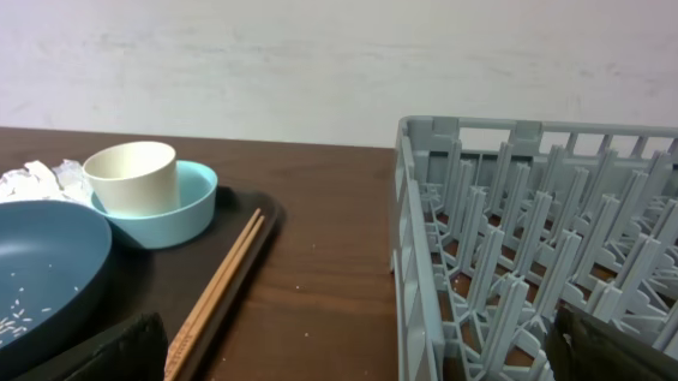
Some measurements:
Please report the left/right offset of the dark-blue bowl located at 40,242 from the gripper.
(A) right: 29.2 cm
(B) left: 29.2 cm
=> (B) left: 29.2 cm
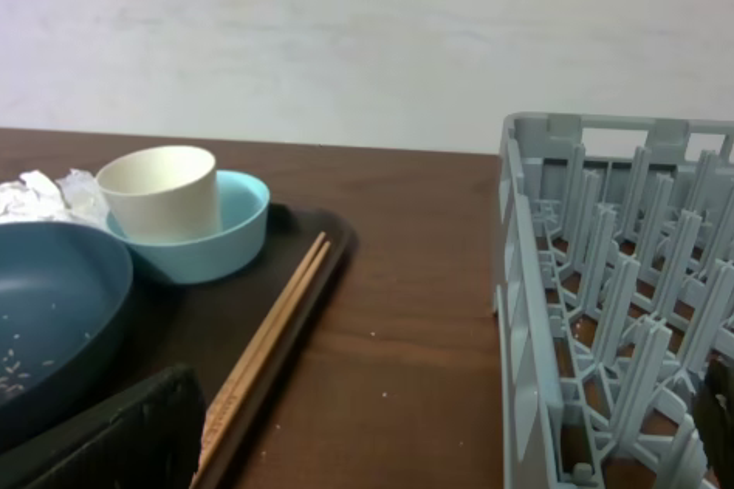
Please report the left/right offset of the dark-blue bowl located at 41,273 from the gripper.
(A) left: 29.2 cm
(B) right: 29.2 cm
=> (A) left: 29.2 cm
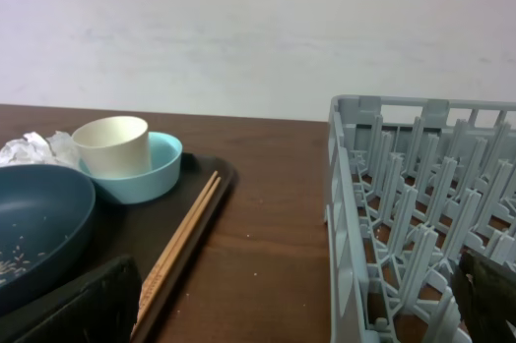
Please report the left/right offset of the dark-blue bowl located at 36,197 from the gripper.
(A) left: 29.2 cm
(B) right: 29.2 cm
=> (A) left: 29.2 cm
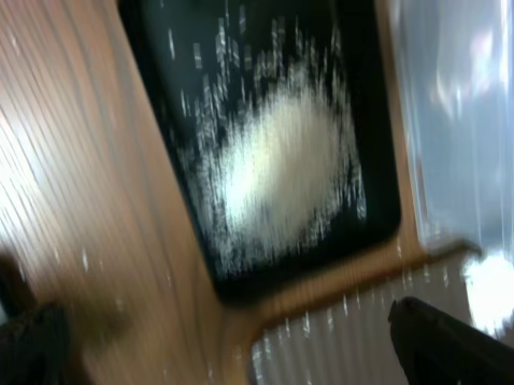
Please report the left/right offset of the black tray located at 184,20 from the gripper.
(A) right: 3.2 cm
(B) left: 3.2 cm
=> (B) left: 3.2 cm
